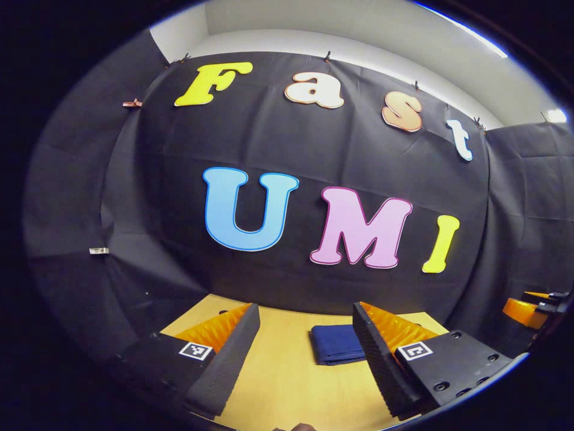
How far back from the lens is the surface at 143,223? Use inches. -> Depth: 25in.
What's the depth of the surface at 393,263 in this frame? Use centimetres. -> The camera is 62cm from the surface at 393,263.
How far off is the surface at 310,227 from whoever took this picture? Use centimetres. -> The surface at 310,227 sits about 62cm away.
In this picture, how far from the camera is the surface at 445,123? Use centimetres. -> Depth: 55cm.
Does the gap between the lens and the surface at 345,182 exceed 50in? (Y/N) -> N
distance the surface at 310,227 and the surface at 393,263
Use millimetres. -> Straight line: 359mm.
